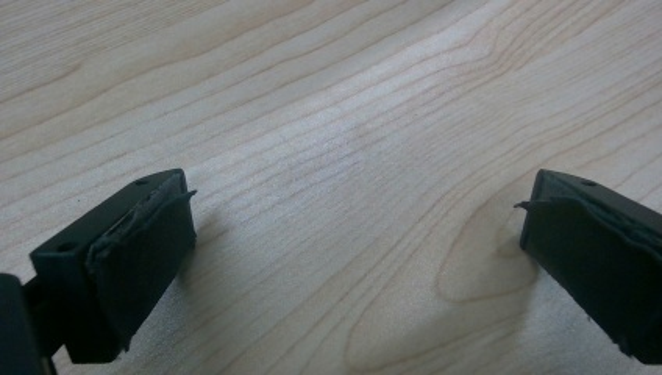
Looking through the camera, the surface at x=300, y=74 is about 11.9 cm away.
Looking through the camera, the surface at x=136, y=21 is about 12.7 cm away.
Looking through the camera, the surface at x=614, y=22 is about 12.9 cm away.
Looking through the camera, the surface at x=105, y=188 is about 10.4 cm away.
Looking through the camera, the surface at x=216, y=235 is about 9.9 cm away.
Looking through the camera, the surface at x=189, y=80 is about 11.8 cm away.
